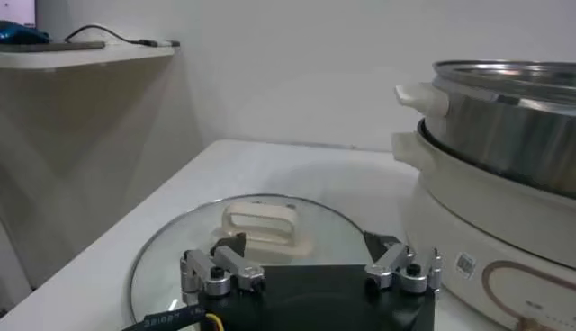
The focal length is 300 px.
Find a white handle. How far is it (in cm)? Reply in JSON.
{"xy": [418, 95], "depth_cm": 29.1}
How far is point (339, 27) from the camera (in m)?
0.60
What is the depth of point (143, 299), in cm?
29.4
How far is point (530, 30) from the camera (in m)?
0.54
